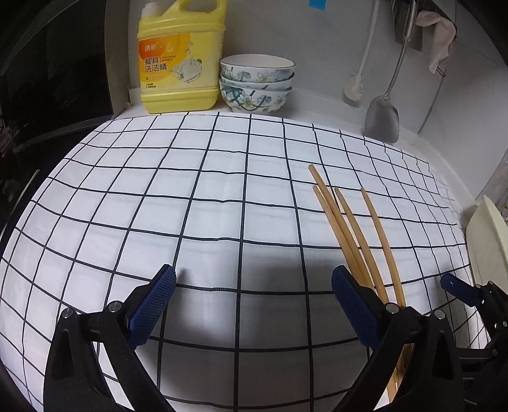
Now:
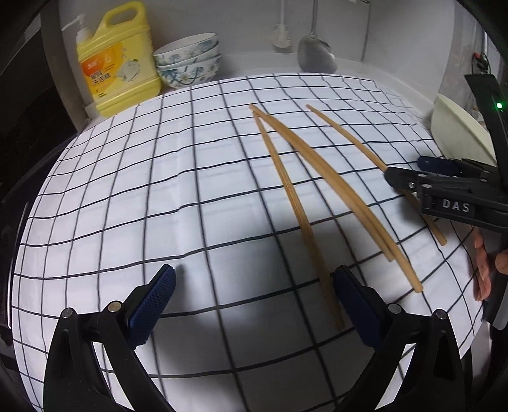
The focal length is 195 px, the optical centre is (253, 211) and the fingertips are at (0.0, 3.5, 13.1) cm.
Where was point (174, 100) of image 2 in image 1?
[230, 125]
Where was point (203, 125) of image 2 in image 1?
[256, 175]
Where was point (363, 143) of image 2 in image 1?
[410, 248]
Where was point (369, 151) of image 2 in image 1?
[413, 259]
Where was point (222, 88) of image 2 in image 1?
[285, 130]
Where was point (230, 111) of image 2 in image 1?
[289, 166]
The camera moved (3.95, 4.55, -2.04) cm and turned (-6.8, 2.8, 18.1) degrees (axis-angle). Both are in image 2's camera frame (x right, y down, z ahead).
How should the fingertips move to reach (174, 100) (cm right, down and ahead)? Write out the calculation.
Same point in image 1: (230, 125)
Lens distortion: too large to triangulate
Estimated depth ~ 24.8 cm
Right of the camera ~ -12.3 cm
Down from the camera ~ -17.3 cm
From the fingertips = (right, down, depth) - fingertips = (-12.3, -17.3, 24.8) - (0.0, 3.5, 13.1) = (-12.3, -20.8, 11.7) cm
Between the fingers? no
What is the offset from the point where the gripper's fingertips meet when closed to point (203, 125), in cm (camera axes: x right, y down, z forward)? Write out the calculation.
Same point in image 1: (256, 175)
Lens distortion: too large to triangulate
Estimated depth ~ 21.1 cm
Right of the camera ~ -6.0 cm
Down from the camera ~ -10.4 cm
From the fingertips = (right, down, depth) - fingertips = (-6.0, -10.4, 21.1) - (0.0, 3.5, 13.1) = (-6.0, -13.9, 8.0) cm
Between the fingers? no
